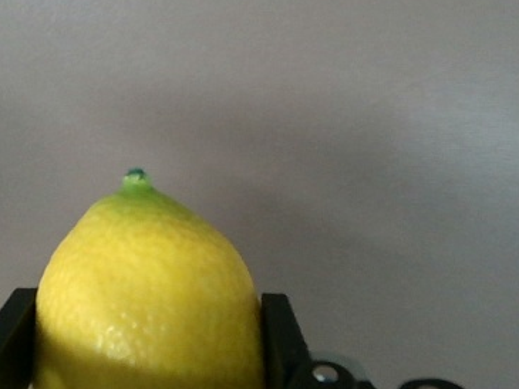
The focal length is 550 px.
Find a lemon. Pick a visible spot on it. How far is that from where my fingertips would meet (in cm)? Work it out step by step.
Where the fingertips would meet: at (150, 332), depth ≈ 16.4 cm
Lemon: at (150, 348), depth ≈ 13.0 cm
Ahead = object depth − fingertip depth = 13.0 − 16.4 = -3.4 cm
Right of the fingertips ≈ 0.2 cm
Down from the fingertips ≈ -0.9 cm
Total distance = √(ahead² + right² + down²) = √((-3.4)² + 0.2² + (-0.9)²) = 3.5 cm
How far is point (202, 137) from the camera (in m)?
0.300
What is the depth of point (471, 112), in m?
0.301
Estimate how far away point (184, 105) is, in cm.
29.8
